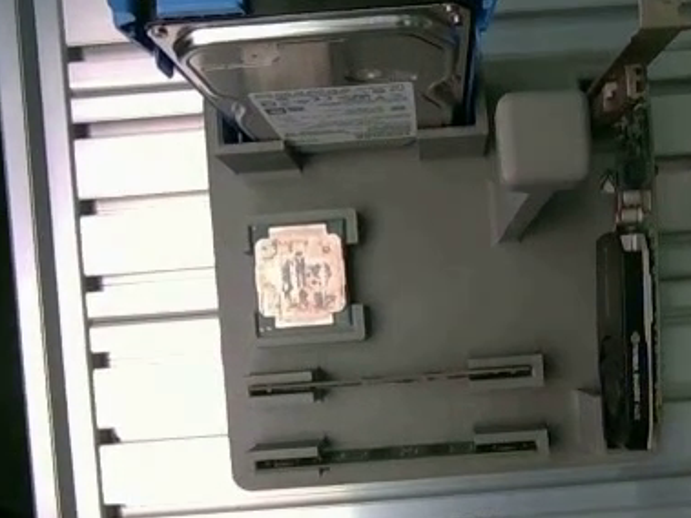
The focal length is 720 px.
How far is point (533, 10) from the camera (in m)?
0.36
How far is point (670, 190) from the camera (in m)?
0.37
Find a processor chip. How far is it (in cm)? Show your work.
Position in the image: (298, 258)
Opposite edges: (296, 224), (304, 324)
Apparent size = sqrt((304 - 296)^2 + (324 - 224)^2) = 100 px
Physical size: about 4.9 cm
Distance from the camera = focal length * physical size / apparent size = 720 * 4.9 / 100 = 35.3 cm
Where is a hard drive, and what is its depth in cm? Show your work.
Position in the image: (340, 48)
Opposite edges: (154, 53), (476, 37)
Apparent size = sqrt((476 - 154)^2 + (53 - 37)^2) = 322 px
Physical size: about 10.6 cm
Distance from the camera = focal length * physical size / apparent size = 720 * 10.6 / 322 = 23.7 cm
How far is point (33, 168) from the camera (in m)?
0.37
